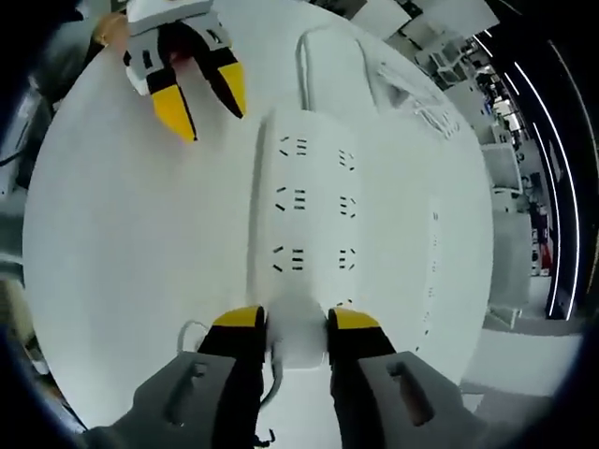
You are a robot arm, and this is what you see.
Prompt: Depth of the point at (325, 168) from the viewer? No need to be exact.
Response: 17 centimetres

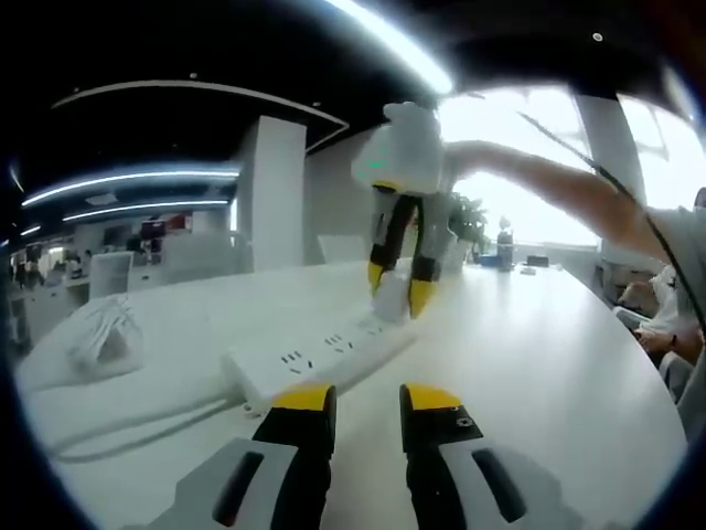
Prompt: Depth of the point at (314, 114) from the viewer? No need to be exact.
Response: 244 centimetres

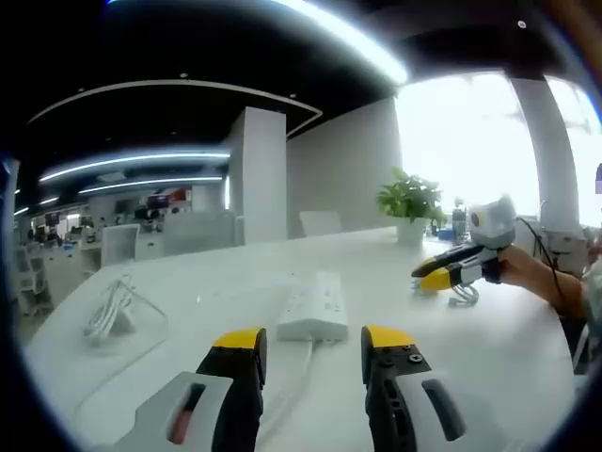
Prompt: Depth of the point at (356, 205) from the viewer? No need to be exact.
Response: 267 centimetres

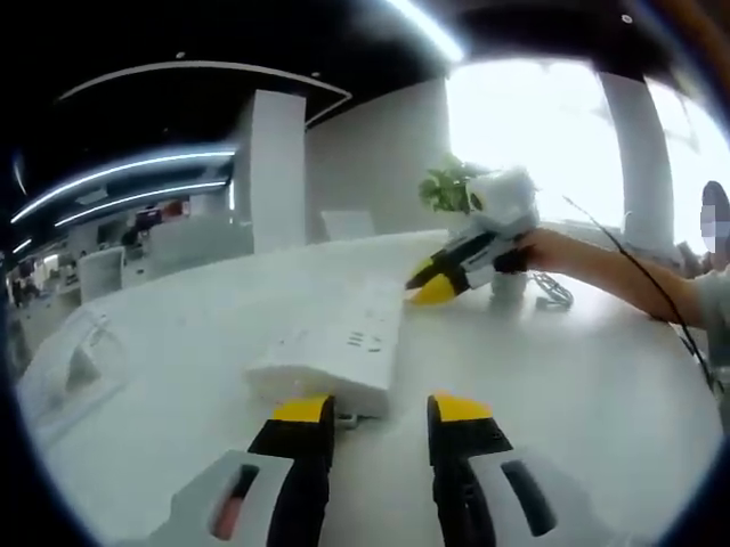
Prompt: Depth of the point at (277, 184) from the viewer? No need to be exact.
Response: 231 centimetres

